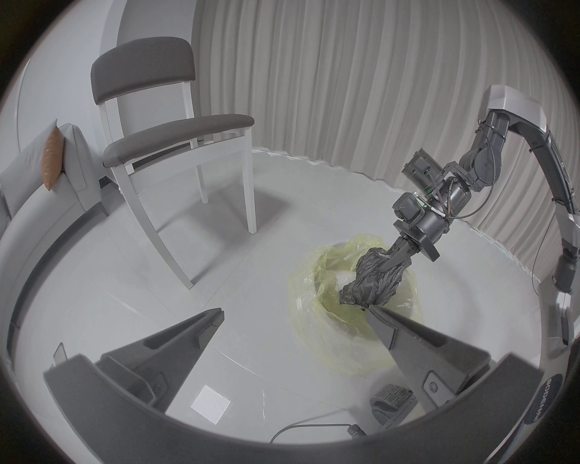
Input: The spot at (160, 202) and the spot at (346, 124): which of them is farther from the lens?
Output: spot at (346, 124)
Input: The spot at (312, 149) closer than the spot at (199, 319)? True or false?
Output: false
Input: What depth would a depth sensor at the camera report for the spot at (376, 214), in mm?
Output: 860
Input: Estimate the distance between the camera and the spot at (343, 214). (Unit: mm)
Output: 827
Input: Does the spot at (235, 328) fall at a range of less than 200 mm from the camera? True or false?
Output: false
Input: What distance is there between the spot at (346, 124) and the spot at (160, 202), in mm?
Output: 1449
